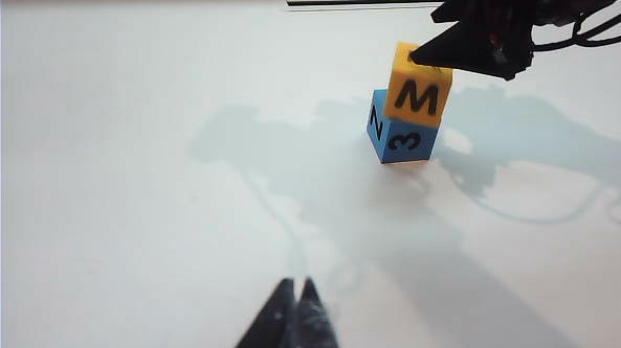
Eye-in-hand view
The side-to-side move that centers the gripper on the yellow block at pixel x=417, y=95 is 2.7 inches to the right.
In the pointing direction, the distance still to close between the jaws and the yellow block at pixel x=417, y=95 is 11.5 inches.
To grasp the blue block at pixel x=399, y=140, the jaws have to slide right.
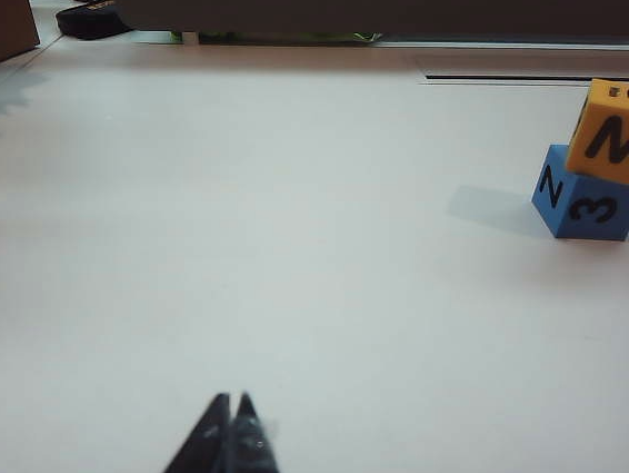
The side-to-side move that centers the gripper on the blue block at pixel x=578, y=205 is 8.3 inches to the right.
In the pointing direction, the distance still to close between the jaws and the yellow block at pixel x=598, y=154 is 9.6 inches.
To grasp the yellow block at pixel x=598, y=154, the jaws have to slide right.
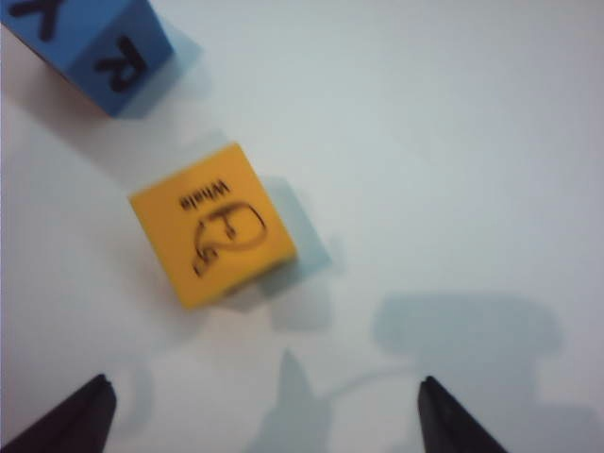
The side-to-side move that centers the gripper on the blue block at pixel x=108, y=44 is 3.2 inches to the left.
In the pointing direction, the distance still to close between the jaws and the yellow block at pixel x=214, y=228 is 3.2 inches.
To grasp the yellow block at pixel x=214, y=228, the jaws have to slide left.
